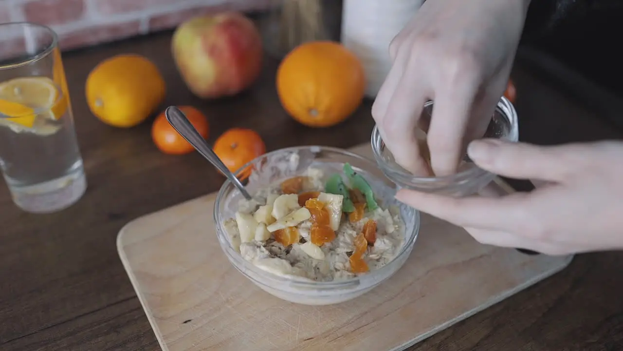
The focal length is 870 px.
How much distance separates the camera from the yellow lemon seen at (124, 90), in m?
0.767 m
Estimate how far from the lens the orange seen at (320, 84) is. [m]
0.757 m
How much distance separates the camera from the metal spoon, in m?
0.688 m
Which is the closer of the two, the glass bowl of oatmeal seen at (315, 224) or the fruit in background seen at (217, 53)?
the glass bowl of oatmeal
